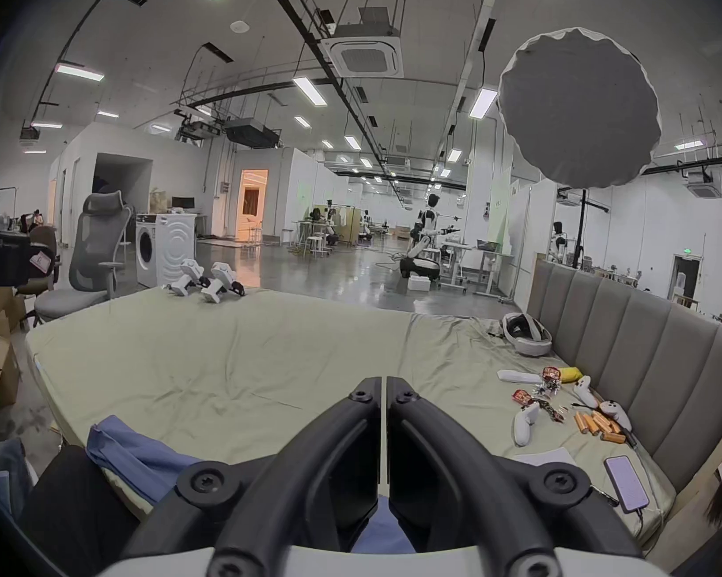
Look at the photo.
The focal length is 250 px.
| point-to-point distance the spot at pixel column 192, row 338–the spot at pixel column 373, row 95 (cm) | 794.8 |
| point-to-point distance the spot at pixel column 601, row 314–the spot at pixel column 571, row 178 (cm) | 76.6 |
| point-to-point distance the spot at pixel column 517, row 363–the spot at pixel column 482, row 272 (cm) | 435.4 |
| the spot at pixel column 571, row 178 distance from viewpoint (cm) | 86.7 |
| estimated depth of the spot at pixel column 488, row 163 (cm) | 507.9 |
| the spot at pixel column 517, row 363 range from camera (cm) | 73.0 |
